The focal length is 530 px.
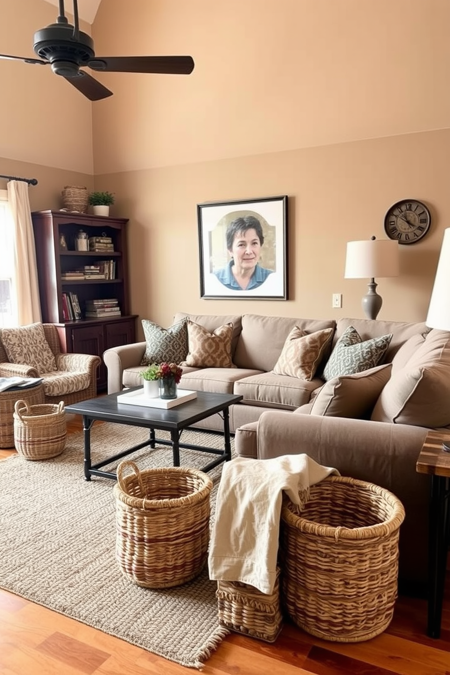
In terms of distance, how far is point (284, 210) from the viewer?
4883mm

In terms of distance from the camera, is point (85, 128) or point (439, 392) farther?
point (85, 128)

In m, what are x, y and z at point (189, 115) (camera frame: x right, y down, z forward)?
(-0.36, -2.21, 5.29)

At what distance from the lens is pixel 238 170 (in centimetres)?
512

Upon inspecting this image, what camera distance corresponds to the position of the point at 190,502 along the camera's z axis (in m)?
2.18

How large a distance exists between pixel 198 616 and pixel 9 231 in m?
4.04

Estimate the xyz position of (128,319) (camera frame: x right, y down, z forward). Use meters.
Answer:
(-1.07, -0.20, 5.84)

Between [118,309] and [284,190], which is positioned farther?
[118,309]

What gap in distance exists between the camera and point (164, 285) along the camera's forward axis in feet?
18.8

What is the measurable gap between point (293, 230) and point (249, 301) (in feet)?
2.67

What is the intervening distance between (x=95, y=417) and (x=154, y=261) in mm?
2871

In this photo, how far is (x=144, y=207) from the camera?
5.76 meters

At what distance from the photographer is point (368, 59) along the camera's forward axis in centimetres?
436

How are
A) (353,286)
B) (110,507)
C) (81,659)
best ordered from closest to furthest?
(81,659), (110,507), (353,286)

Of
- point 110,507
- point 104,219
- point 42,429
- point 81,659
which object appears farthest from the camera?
point 104,219

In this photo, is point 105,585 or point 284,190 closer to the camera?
point 105,585

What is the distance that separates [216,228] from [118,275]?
4.41 feet

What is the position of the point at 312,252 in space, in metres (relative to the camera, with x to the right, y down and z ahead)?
(0.80, -0.77, 4.84)

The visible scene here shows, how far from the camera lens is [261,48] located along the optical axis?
4789mm

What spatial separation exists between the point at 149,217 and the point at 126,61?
3.07 meters

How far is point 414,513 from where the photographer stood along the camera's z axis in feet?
6.88

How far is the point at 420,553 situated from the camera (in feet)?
6.91

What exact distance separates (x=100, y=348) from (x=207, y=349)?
1.46 meters
